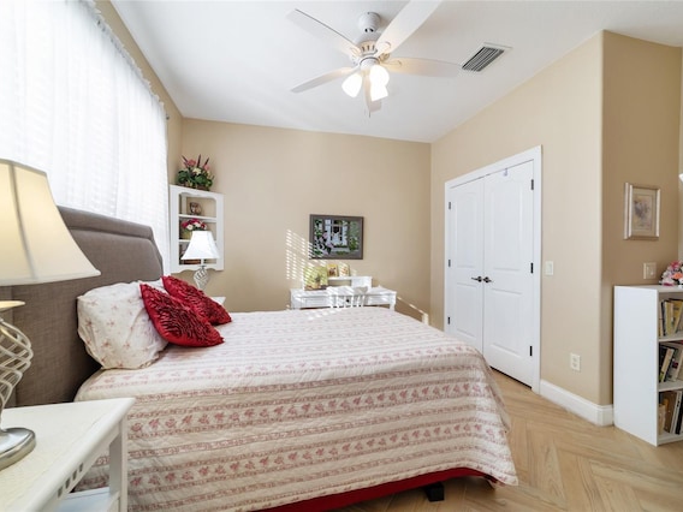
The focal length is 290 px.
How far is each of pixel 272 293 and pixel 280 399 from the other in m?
2.54

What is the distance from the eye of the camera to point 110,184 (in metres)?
1.76

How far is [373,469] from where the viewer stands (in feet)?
4.17

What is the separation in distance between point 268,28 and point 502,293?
303 cm

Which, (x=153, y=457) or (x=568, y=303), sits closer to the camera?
(x=153, y=457)

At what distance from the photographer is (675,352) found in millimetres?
1953

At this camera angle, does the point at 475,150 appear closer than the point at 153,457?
No

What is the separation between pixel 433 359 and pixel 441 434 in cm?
35

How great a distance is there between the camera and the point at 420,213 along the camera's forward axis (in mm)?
4105

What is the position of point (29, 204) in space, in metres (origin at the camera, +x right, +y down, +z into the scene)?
(-0.71, -0.12, 0.66)

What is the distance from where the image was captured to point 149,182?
2316 mm

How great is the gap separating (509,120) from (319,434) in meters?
3.13

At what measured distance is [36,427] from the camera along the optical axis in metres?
0.76

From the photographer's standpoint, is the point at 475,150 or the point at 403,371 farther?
the point at 475,150

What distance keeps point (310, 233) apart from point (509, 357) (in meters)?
2.57

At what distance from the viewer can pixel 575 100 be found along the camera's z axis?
87.5 inches

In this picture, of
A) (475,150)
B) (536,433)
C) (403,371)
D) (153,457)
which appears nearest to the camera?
(153,457)

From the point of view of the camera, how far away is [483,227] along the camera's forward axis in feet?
10.4

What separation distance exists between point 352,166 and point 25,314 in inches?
136

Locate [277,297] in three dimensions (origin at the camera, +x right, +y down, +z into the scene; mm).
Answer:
(-803, 517, 3639)

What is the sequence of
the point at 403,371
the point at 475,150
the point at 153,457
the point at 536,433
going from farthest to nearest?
the point at 475,150 → the point at 536,433 → the point at 403,371 → the point at 153,457

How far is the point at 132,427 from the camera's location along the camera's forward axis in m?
1.03

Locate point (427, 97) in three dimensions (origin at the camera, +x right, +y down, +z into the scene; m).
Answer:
(0.86, -1.58, 2.91)
